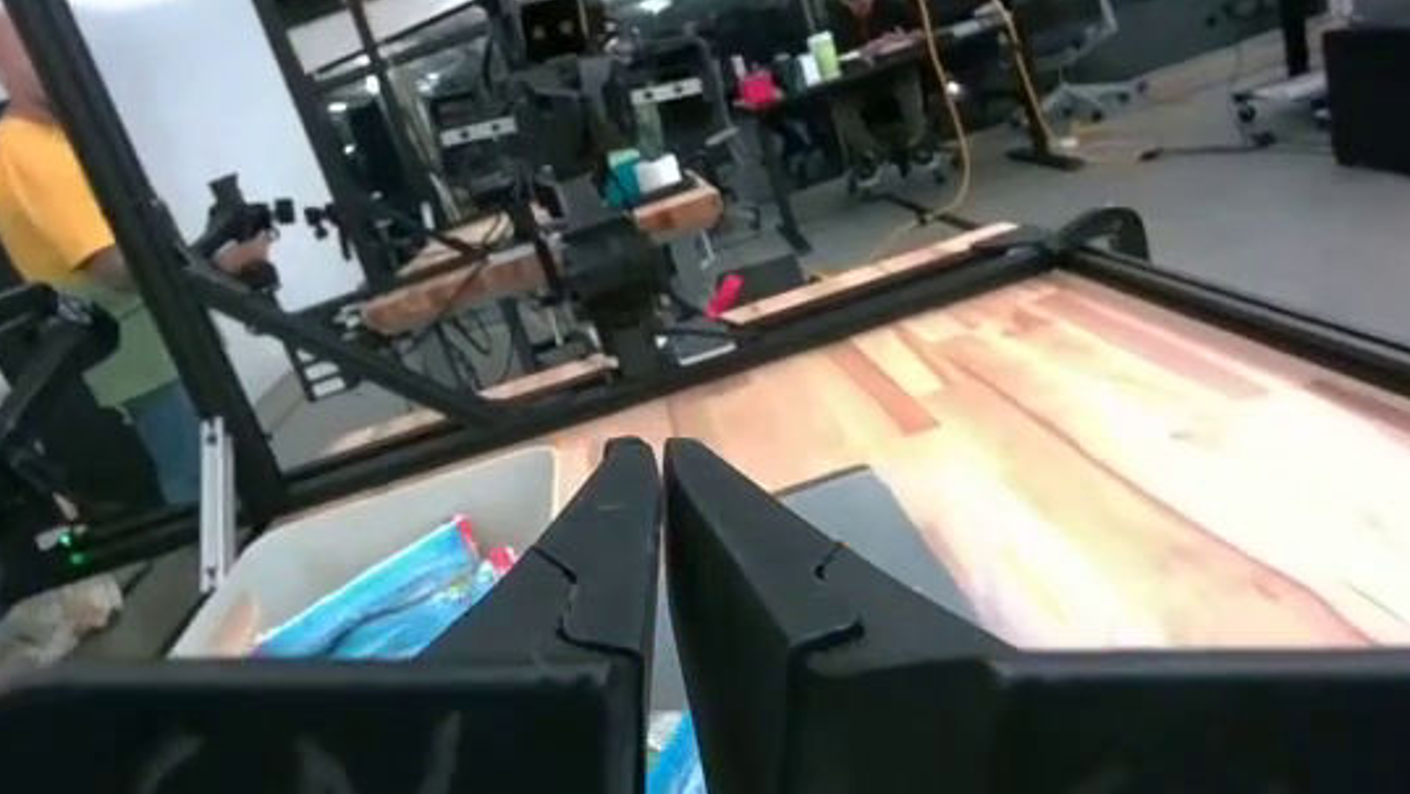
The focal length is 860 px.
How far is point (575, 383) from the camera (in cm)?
79.0
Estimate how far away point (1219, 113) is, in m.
4.091
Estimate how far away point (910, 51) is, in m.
4.253
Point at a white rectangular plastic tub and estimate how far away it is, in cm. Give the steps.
Position in the image: (297, 564)
Endpoints: (199, 609), (557, 481)
Apparent size = sqrt((557 - 199)^2 + (609 - 481)^2) = 380 px
Physical size ≈ 20.3 cm
Depth = focal length * physical size / apparent size = 860 * 20.3 / 380 = 45.9 cm
